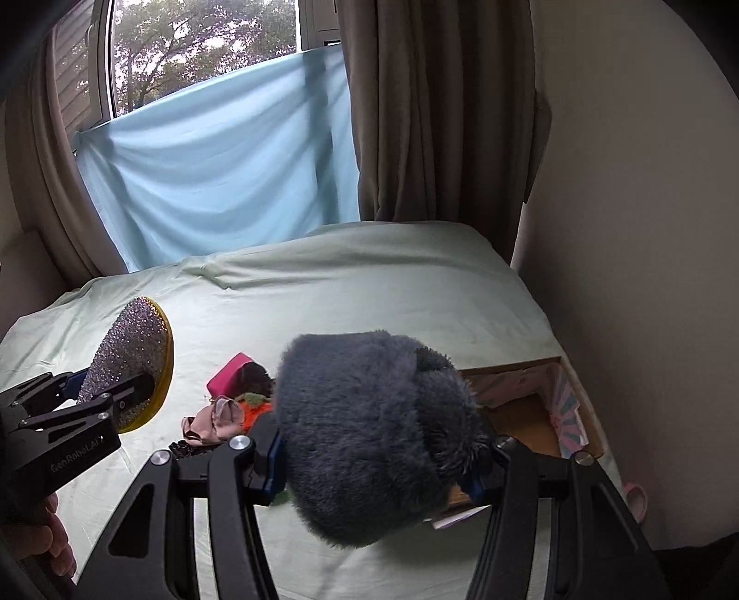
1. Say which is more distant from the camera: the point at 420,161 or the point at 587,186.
The point at 420,161 is further away.
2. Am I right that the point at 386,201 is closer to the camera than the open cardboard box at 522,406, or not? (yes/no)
no
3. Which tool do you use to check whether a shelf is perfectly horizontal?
A spirit level
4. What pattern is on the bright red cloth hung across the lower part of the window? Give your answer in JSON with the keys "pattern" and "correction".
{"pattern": "none, it is plain", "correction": "the cloth across the window is light blue, not bright red"}
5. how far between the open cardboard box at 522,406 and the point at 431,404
415 mm
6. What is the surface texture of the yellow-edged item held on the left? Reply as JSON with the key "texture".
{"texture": "sparkly and glittery"}
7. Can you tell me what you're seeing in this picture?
Black grippers hold a fluffy dark grey item and a sparkly yellow-edged item over a bed with a pale green sheet, where an open box and a pile of small accessories lie near a curtained window.
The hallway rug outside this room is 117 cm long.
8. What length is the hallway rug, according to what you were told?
117 cm
